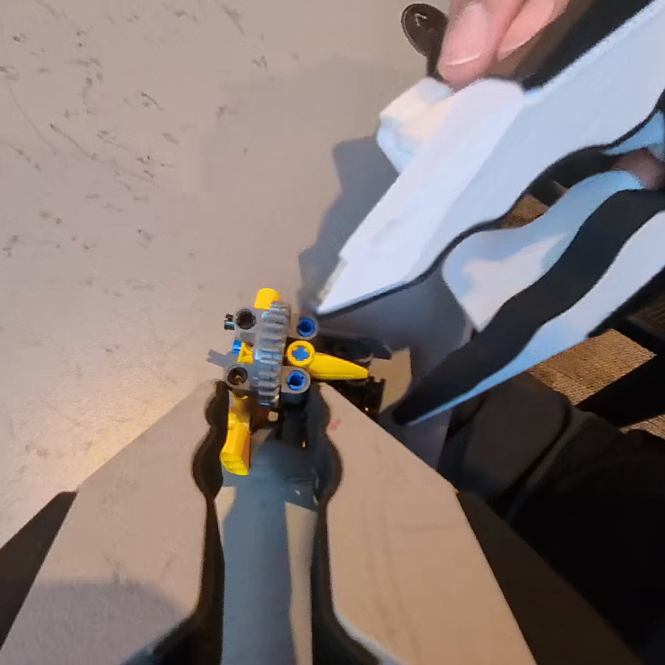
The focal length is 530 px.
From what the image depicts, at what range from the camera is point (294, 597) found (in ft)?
0.541

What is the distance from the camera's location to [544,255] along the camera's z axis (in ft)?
0.627

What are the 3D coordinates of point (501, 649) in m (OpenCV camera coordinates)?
(0.022, 0.041, 0.064)

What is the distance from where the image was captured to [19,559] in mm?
70

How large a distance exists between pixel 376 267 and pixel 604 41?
6.4cm

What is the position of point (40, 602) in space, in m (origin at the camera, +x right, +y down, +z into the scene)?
(-0.041, 0.037, 0.064)

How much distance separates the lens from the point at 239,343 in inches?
5.76

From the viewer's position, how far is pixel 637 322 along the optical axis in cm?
35.0

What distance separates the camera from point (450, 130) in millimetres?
137

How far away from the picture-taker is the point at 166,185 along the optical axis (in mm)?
211

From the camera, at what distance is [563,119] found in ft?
0.456

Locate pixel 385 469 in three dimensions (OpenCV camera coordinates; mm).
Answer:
(10, 27, 98)

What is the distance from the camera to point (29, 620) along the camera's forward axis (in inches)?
2.39
